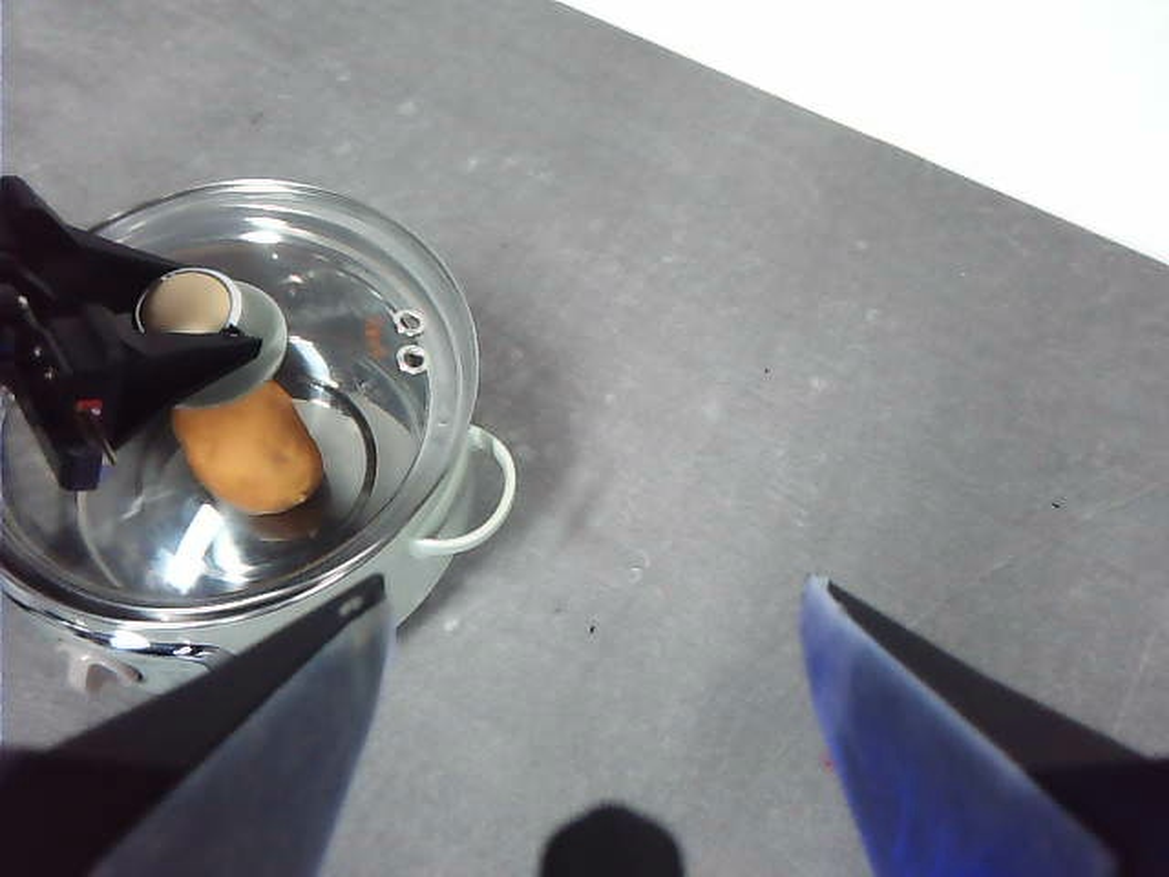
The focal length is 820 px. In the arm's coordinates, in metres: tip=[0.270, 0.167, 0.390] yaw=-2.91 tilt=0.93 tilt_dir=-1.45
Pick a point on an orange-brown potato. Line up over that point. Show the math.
Orange-brown potato: at (249, 454)
Going straight down, the gripper lands at: (486, 838)
Error right in the picture ≈ -0.139 m
Error up in the picture ≈ 0.164 m
Picture right, in the arm's axes = (cos(yaw), sin(yaw)) = (cos(-2.91), sin(-2.91)) = (-0.973, -0.230)
Picture up, in the arm's axes = (-sin(yaw), cos(yaw)) = (0.230, -0.973)
Move = error right × picture right + error up × picture up = -0.139 × (-0.973, -0.230) + 0.164 × (0.230, -0.973) = (0.173, -0.128) m
New position = tip + move = (0.270, 0.167) + (0.173, -0.128) = (0.443, 0.039) m
Length of the move = √(0.173² + (-0.128)²) = 0.215 m
Lined up before moving (within 0.02 m)? 0.215 ≥ 0.02, so no
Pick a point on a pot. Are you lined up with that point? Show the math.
Pot: at (413, 563)
Going straight down, the gripper lands at: (486, 838)
Error right in the picture ≈ -0.051 m
Error up in the picture ≈ 0.115 m
Picture right, in the arm's axes = (cos(yaw), sin(yaw)) = (cos(-2.91), sin(-2.91)) = (-0.973, -0.230)
Picture up, in the arm's axes = (-sin(yaw), cos(yaw)) = (0.230, -0.973)
Move = error right × picture right + error up × picture up = -0.051 × (-0.973, -0.230) + 0.115 × (0.230, -0.973) = (0.076, -0.100) m
New position = tip + move = (0.270, 0.167) + (0.076, -0.100) = (0.346, 0.067) m
Length of the move = √(0.076² + (-0.100)²) = 0.126 m
Lined up (within 0.02 m)? 0.126 ≥ 0.02, so no
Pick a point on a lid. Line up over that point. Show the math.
Lid: at (331, 274)
Going straight down, the gripper lands at: (486, 838)
Error right in the picture ≈ -0.112 m
Error up in the picture ≈ 0.262 m
Picture right, in the arm's axes = (cos(yaw), sin(yaw)) = (cos(-2.91), sin(-2.91)) = (-0.973, -0.230)
Picture up, in the arm's axes = (-sin(yaw), cos(yaw)) = (0.230, -0.973)
Move = error right × picture right + error up × picture up = -0.112 × (-0.973, -0.230) + 0.262 × (0.230, -0.973) = (0.169, -0.229) m
New position = tip + move = (0.270, 0.167) + (0.169, -0.229) = (0.439, -0.062) m
Length of the move = √(0.169² + (-0.229)²) = 0.285 m
Lined up before moving (within 0.02 m)? 0.285 ≥ 0.02, so no
